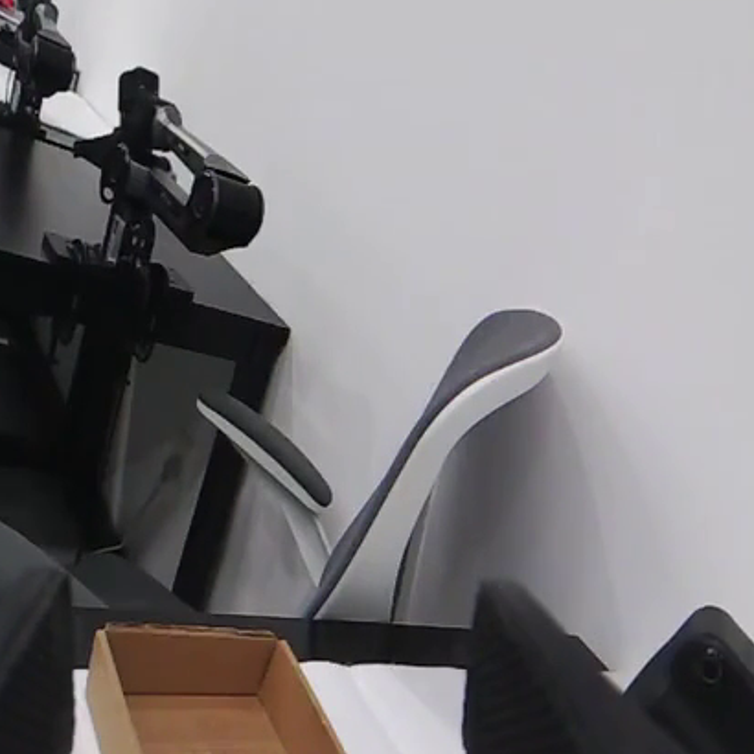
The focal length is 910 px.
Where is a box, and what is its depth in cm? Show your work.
Location: (125, 708)
Edge pixels: (98, 739), (339, 739)
Apparent size = 339 - 98 = 241 px
True size ≈ 12.3 cm
Distance from the camera = focal length × true size / apparent size = 910 × 12.3 / 241 = 46.4 cm
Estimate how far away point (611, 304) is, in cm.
75.3
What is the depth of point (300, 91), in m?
1.21
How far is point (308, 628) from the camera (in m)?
0.62
